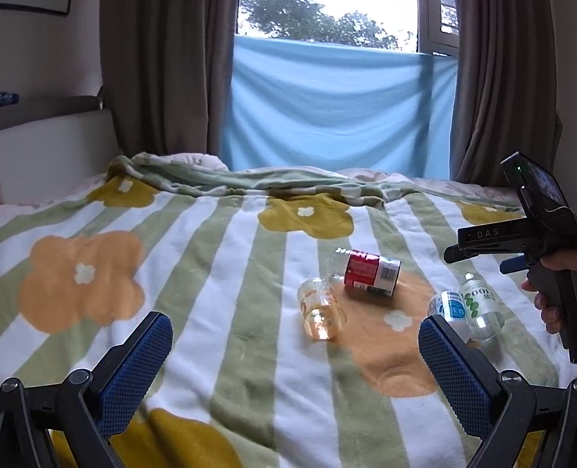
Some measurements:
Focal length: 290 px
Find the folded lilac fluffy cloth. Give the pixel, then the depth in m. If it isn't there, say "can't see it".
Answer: can't see it
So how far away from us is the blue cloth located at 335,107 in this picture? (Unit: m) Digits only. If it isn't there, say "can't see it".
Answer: 1.20
